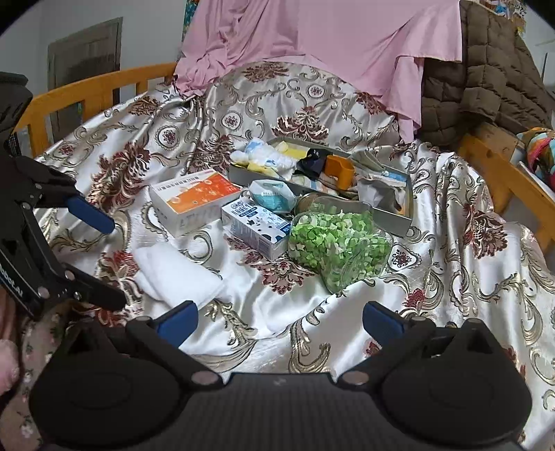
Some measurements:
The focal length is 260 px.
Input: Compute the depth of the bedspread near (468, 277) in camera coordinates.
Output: approx. 286 mm
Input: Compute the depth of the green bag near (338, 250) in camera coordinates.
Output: approx. 304 mm
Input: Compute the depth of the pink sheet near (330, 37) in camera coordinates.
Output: approx. 813 mm
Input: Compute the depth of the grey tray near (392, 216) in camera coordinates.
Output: approx. 373 mm
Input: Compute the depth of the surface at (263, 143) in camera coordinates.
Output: approx. 510 mm
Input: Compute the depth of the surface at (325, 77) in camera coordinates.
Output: approx. 712 mm
